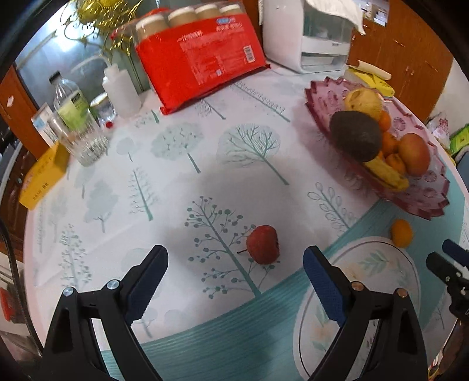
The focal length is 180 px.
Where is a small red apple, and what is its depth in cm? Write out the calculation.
Location: (262, 244)
Endpoints: (260, 225), (264, 265)
Size in pixels = √((264 - 260)² + (265 - 225)²) = 40 px
Actual size ≈ 3.7 cm
Depth = focal length × actual size / size in pixels = 180 × 3.7 / 40 = 16.6 cm
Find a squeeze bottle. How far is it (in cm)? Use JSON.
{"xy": [120, 88], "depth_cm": 26.4}
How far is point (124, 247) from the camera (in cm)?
18.7
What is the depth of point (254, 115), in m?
0.280
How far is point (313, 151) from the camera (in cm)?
23.6
